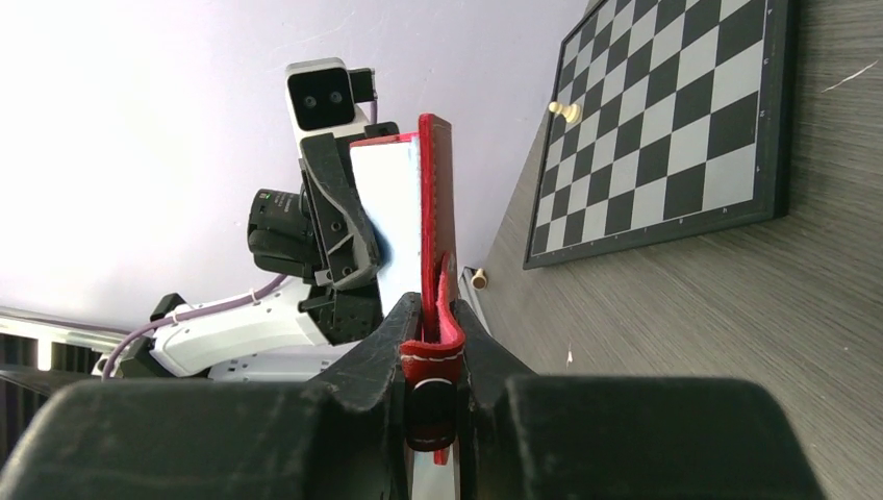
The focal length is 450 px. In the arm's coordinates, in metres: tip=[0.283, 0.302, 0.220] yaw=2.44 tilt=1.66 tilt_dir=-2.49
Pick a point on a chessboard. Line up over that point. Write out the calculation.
Chessboard: at (663, 169)
Going straight down, the gripper lands at: (875, 429)
Gap right in the picture ≈ 0.014 m (as if seen from straight overhead; perspective puts the point's pixel left of the landing spot)
Gap up in the picture ≈ 0.199 m
Picture right, in the arm's axes = (cos(yaw), sin(yaw)) = (cos(2.44), sin(2.44)) = (-0.764, 0.645)
Picture up, in the arm's axes = (-sin(yaw), cos(yaw)) = (-0.645, -0.764)
Move = gap right * picture right + gap up * picture up = 0.014 * (-0.764, 0.645) + 0.199 * (-0.645, -0.764) = (-0.139, -0.143) m
Target = tip + move = (0.283, 0.302) + (-0.139, -0.143) = (0.144, 0.159) m
Distance to move = sqrt((-0.139)^2 + (-0.143)^2) = 0.199 m
Lined up before the move (within 0.02 m)? 0.199 >= 0.02, so no
